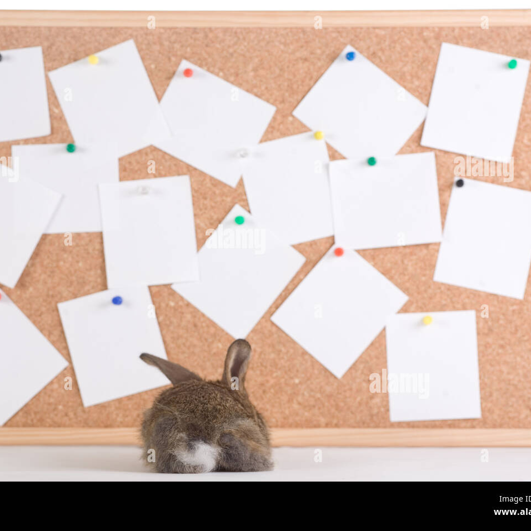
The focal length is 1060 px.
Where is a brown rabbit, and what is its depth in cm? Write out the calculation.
Pixel: (205, 420)
Edge pixels: (149, 409), (267, 434)
Apparent size = √((267 - 149)² + (434 - 409)²) = 121 px
True size ≈ 9.1 cm
Distance = focal length × true size / apparent size = 1060 × 9.1 / 121 = 79.7 cm
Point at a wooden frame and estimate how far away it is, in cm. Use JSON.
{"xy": [249, 19], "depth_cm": 103.0}
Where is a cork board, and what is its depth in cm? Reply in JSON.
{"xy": [178, 319], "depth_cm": 102.1}
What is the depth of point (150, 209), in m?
1.026
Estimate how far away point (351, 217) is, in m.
1.027
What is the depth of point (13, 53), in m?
1.027
